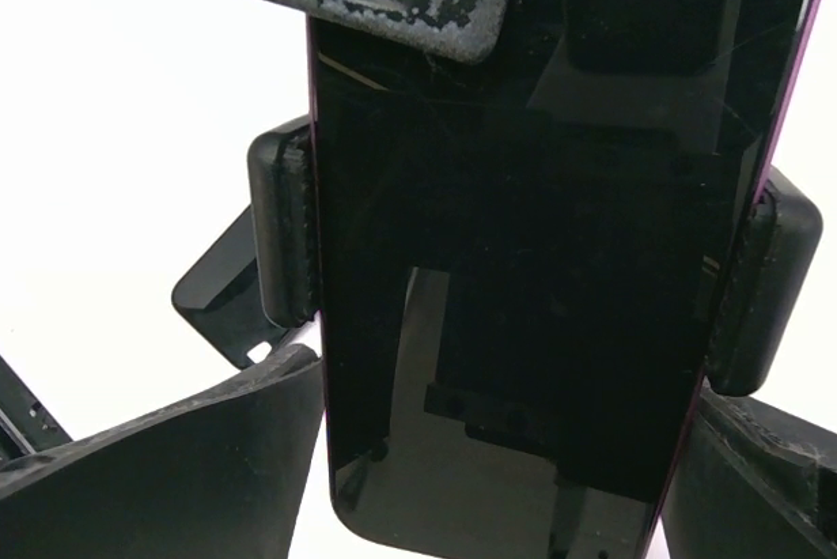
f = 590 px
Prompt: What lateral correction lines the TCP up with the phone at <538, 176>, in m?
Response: Right: 0.010 m

